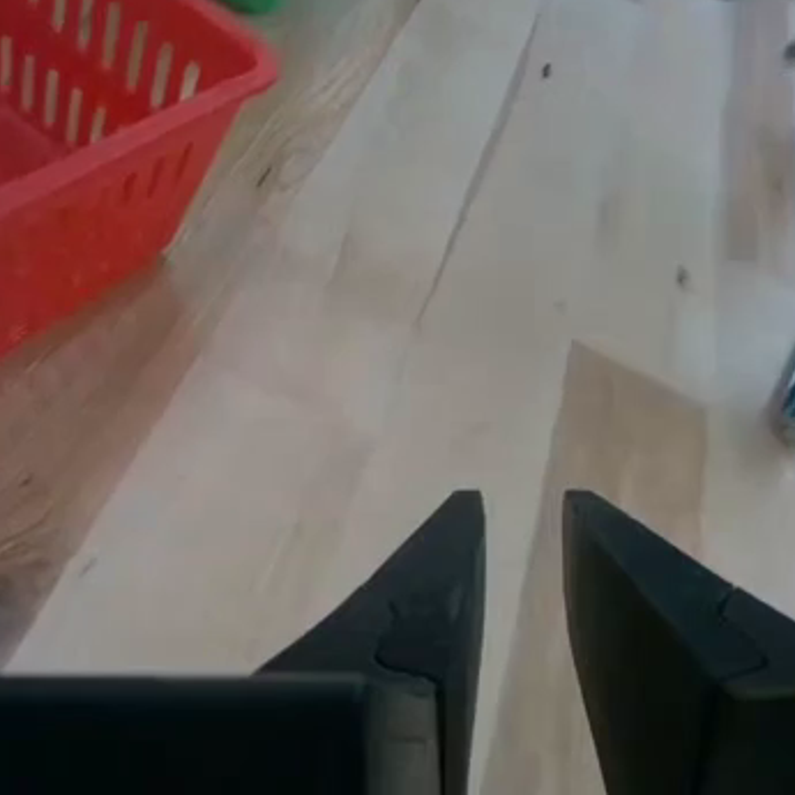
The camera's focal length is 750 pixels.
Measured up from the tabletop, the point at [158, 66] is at 4.2cm.
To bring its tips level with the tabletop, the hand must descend 5.8cm.
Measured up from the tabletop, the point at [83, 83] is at 2.5cm.
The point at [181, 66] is 4.5cm above the tabletop.
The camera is 14.9cm above the tabletop.
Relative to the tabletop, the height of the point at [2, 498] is 0.0cm.
